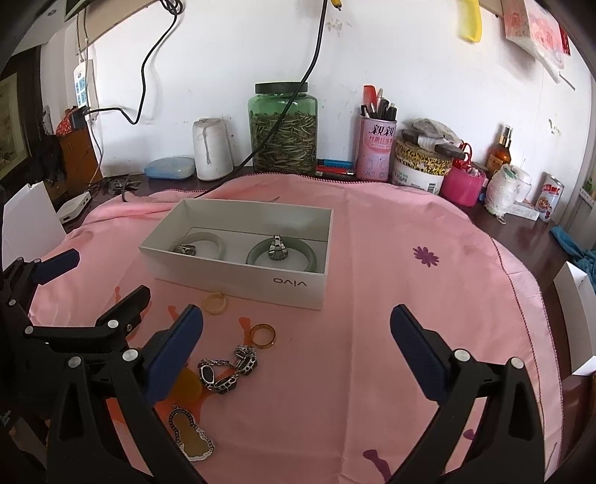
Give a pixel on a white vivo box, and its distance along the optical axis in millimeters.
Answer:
(238,286), 194 millimeters

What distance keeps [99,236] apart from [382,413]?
444mm

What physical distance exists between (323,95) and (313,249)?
0.29 meters

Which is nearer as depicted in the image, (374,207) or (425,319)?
(425,319)

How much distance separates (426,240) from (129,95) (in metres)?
0.67

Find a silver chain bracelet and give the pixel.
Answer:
[227, 368]

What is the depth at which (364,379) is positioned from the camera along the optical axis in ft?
0.48

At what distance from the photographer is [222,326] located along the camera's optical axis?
183 mm

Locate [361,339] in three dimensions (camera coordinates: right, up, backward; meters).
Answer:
(0.054, -0.079, -0.172)

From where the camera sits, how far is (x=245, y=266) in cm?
17.5

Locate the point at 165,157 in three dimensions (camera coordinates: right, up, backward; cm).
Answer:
(-31.4, 20.8, -45.7)

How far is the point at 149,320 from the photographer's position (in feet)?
0.59

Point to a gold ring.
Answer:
(262, 335)

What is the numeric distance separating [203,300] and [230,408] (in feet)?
0.35

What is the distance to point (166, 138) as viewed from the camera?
0.42 metres

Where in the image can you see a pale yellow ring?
(215, 299)

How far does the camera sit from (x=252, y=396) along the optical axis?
137 millimetres

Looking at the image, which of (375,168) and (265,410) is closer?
(265,410)

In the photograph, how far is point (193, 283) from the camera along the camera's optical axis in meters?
0.21

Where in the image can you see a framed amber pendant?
[192,433]

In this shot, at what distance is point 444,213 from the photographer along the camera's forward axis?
0.29 metres

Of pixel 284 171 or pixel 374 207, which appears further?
pixel 284 171
